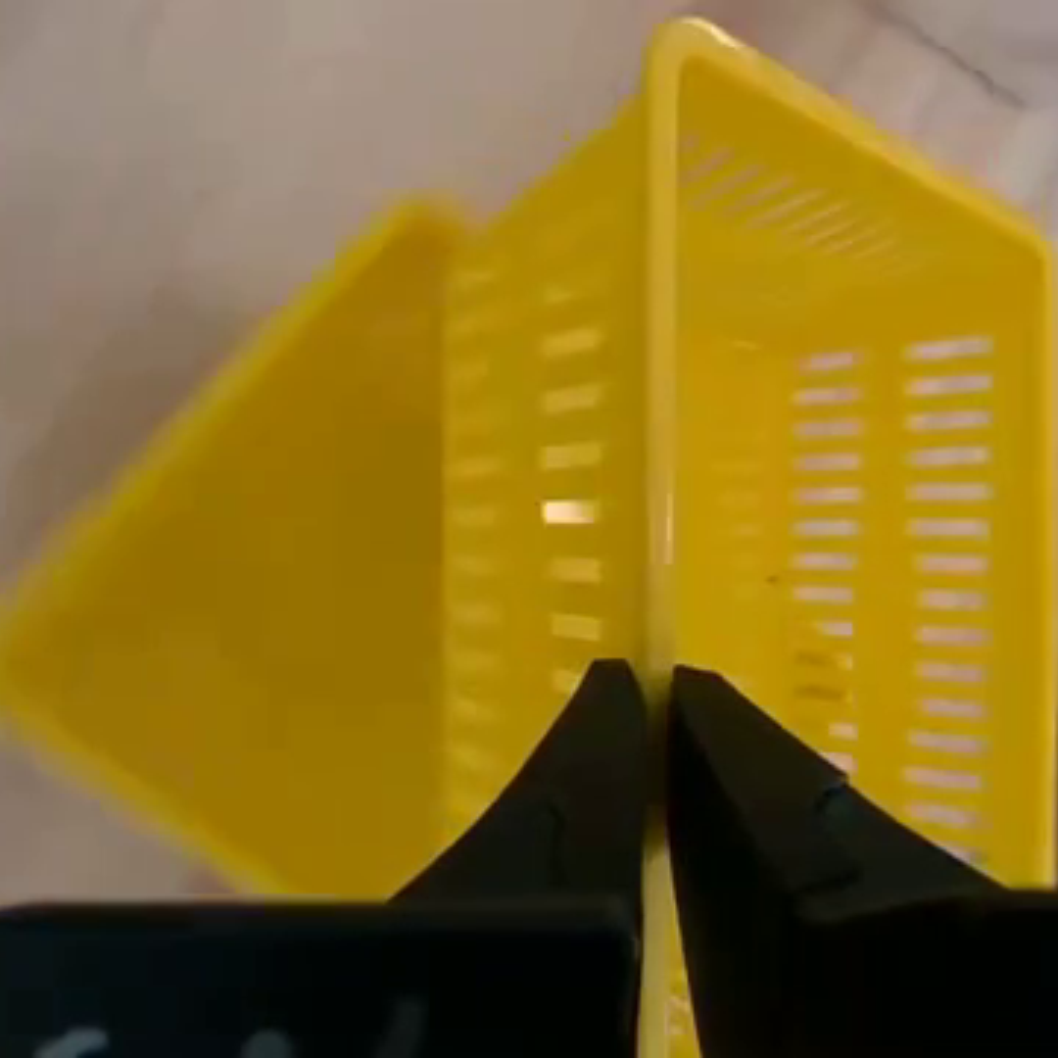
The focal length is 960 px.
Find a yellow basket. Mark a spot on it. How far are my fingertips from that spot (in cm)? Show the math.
Where the fingertips would meet: pixel (654, 698), depth ≈ 10.9 cm
Yellow basket: pixel (645, 427), depth ≈ 11.1 cm
Ahead = object depth − fingertip depth = 11.1 − 10.9 = 0.2 cm
Right of the fingertips ≈ -0.1 cm
Down from the fingertips ≈ -3.1 cm
Distance = √(ahead² + right² + down²) = √(0.2² + (-0.1)² + (-3.1)²) = 3.1 cm
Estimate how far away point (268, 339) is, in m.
0.218
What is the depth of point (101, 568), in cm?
20.6
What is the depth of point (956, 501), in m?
0.188
